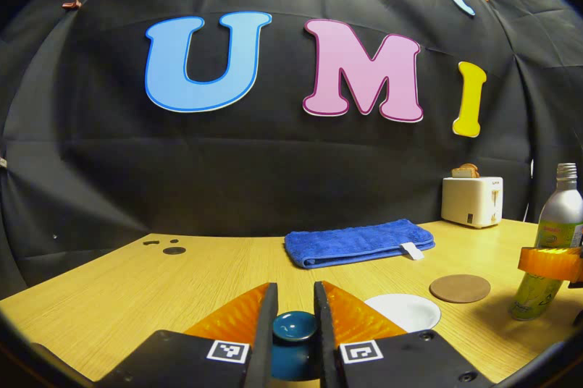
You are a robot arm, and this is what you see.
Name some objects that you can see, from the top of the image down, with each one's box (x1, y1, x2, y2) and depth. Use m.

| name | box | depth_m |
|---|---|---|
| blue letter | [146, 12, 272, 112] | 0.465 |
| pink letter | [303, 19, 423, 122] | 0.512 |
| yellow letter | [453, 62, 487, 138] | 0.617 |
| white toaster | [441, 177, 503, 228] | 0.519 |
| blue towel | [285, 219, 435, 269] | 0.452 |
| brown round coaster | [429, 274, 490, 303] | 0.237 |
| white plate | [365, 294, 441, 332] | 0.166 |

